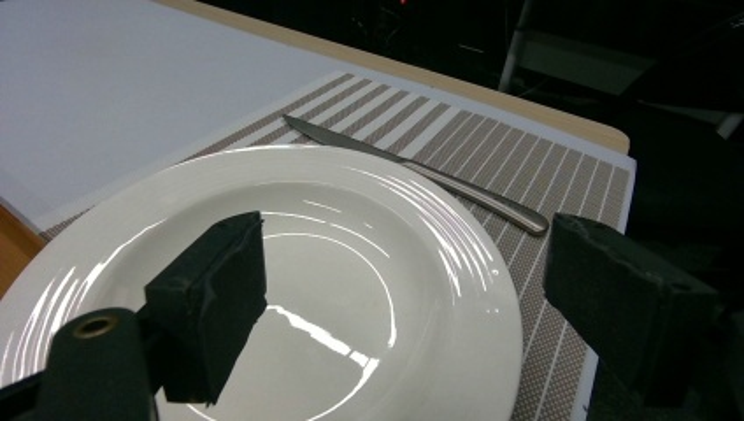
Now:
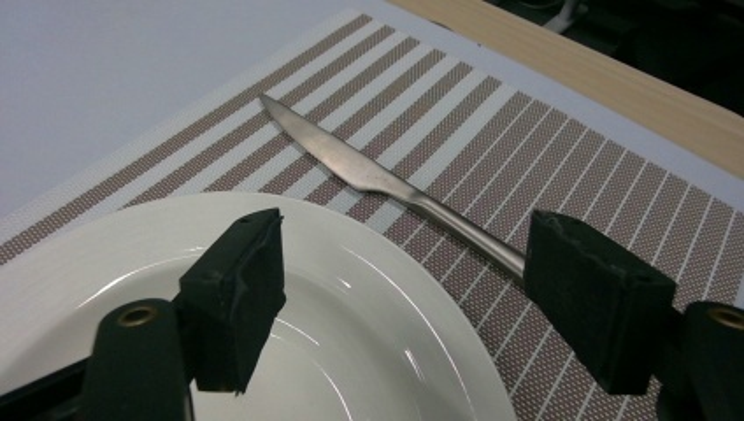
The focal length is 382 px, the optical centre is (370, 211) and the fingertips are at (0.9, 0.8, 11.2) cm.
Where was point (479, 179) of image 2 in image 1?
[445, 153]
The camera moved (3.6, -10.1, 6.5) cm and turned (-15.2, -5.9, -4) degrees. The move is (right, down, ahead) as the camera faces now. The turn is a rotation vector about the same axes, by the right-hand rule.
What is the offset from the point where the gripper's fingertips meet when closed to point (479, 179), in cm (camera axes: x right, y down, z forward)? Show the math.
Same point in image 1: (445, 153)
Lens distortion: small
Corrected for the turn = (445, 153) rotated by (15.2, 5.9, 4) degrees = (503, 47)
Parallax in y = 47 - 179 = -132 px
Pixels from centre = 47 - 211 = -164 px
Depth = (focal length × move down - pixels from centre × move ahead) / parallax = (382 × (-10.1) - (-164) × 6.5) / (-132) = (-3858.2 - (-1066)) / (-132) = -2792.2 / (-132) = 21.2 cm
Right of the camera = (x - centre x) × depth / focal length = (479 - 370) × 21.2 / 382 = 6.0 cm
Down from the camera = (y - centre y) × depth / focal length = (179 - 211) × 21.2 / 382 = -1.8 cm
Offset = (right, down, depth) - fingertips = (6.0, -1.8, 21.2) - (0.9, 0.8, 11.2) = (5.1, -2.6, 10.0) cm
Between the fingers? no
